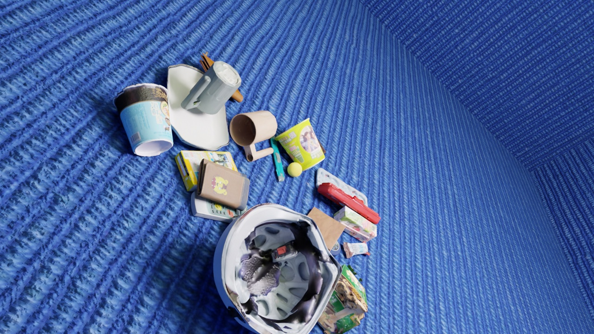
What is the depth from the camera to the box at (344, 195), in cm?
124.1
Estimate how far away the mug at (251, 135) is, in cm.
111.1
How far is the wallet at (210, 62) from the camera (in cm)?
114.6
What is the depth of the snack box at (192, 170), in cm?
95.0
